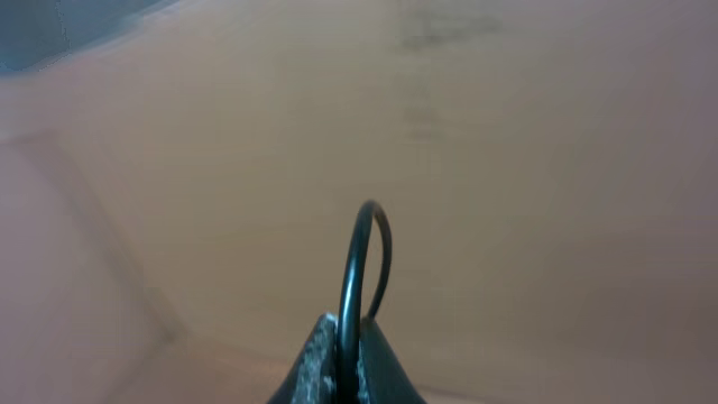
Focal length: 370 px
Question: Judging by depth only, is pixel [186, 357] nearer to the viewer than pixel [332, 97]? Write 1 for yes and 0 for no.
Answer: 0

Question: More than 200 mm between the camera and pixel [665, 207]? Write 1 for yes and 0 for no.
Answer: 1

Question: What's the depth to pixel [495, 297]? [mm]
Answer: 516 mm.

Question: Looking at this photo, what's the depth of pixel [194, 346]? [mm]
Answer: About 1061 mm from the camera.

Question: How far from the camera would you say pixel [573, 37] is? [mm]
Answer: Roughly 320 mm from the viewpoint.

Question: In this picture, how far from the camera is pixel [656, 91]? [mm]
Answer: The camera is 315 mm from pixel [656, 91].

